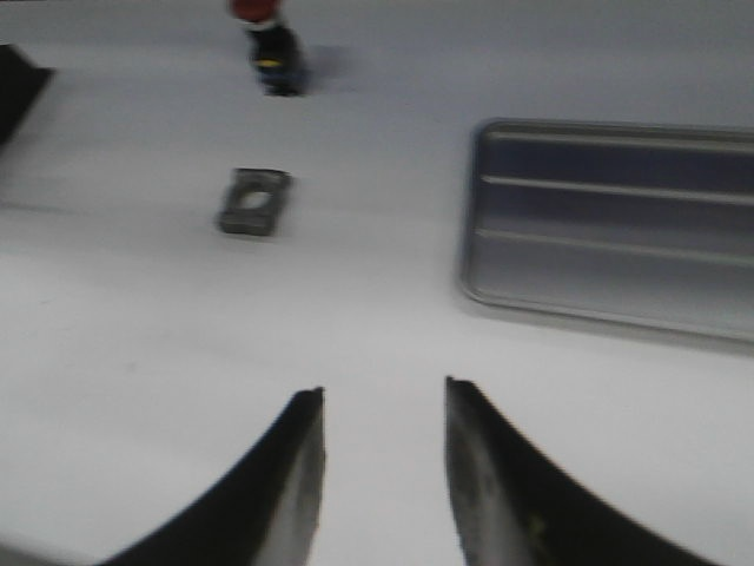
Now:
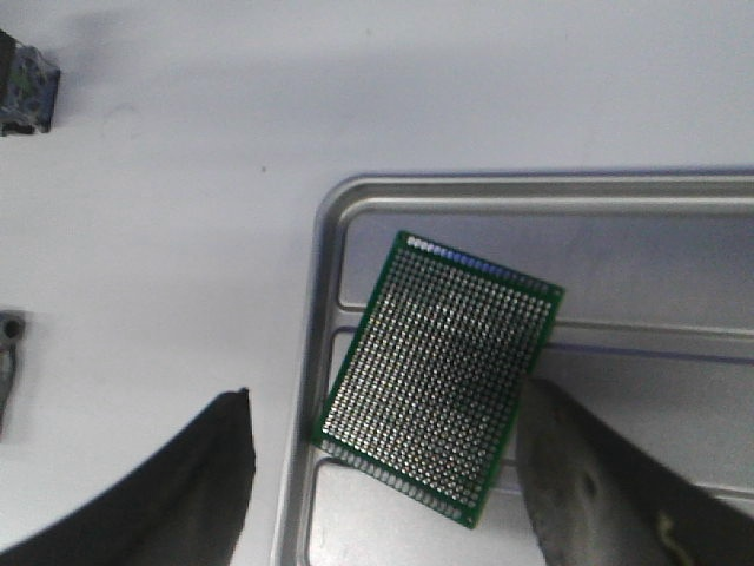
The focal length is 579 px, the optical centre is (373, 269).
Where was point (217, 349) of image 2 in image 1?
[411, 197]
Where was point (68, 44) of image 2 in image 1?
[316, 58]
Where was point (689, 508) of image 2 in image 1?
on the gripper
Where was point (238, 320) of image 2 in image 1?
[424, 184]
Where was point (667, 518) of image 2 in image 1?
on the gripper
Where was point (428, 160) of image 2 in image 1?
[532, 119]
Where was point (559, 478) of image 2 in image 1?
on the gripper
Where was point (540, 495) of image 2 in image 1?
on the gripper
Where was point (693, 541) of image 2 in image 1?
on the gripper
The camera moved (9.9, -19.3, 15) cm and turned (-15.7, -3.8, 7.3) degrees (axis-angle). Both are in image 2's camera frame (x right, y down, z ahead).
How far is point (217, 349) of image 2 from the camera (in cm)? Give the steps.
Match in image 1: (411, 197)
Lens distortion: small
Corrected for the turn = (411, 197) rotated by (15.7, 3.8, -7.3) degrees = (433, 18)
Disparity in y = 18 - 349 = -331 px
Pixels from centre = 18 - 269 = -251 px
Depth = (focal length * move down - pixels from centre * move ahead) / disparity = (579 * (-19.3) - (-251) * 15) / (-331) = (-11174.7 - (-3765)) / (-331) = -7409.7 / (-331) = 22.4 cm
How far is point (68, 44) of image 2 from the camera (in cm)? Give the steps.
Match in image 1: (316, 58)
Lens distortion: small
Corrected for the turn = (316, 58) rotated by (15.7, 3.8, -7.3) degrees = (308, -136)
Disparity in x = 308 - 68 = 240 px
Pixels from centre = 308 - 373 = -65 px
Depth = (focal length * move right - pixels from centre * move ahead) / disparity = (579 * 9.9 - (-65) * 15) / 240 = (5732.1 - (-975)) / 240 = 6707.1 / 240 = 27.9 cm
